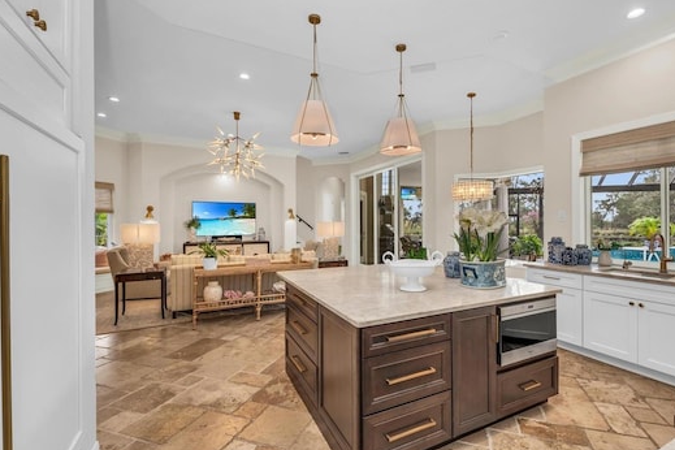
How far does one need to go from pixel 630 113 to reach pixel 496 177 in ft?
7.19

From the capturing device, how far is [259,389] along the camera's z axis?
2.67m

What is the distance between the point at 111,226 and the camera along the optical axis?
681 cm

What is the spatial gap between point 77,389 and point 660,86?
183 inches

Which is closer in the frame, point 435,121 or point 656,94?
point 656,94

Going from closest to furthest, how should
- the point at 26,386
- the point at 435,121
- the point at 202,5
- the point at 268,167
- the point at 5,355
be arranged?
the point at 5,355, the point at 26,386, the point at 202,5, the point at 435,121, the point at 268,167

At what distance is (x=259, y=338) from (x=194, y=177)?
17.8 feet

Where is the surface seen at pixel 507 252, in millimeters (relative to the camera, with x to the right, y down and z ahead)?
(2552, 416, 4871)

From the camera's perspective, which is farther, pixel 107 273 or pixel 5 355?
pixel 107 273

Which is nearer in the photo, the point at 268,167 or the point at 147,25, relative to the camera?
the point at 147,25

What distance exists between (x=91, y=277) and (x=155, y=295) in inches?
163

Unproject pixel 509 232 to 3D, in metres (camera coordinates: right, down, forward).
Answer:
(2.55, 0.11, 4.83)

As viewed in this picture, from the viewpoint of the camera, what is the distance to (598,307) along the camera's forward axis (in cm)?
284

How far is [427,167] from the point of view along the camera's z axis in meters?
5.69

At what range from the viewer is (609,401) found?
2303 mm

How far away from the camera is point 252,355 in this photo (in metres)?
3.34

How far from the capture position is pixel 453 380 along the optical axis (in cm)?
178

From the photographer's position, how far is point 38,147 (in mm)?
1280

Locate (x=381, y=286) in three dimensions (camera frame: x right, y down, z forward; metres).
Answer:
(0.30, 0.41, 2.22)

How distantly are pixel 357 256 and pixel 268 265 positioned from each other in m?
4.37

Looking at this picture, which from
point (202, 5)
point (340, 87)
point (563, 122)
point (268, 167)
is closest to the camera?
point (202, 5)

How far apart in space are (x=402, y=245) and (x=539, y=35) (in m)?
4.55

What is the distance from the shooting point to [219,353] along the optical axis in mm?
3419
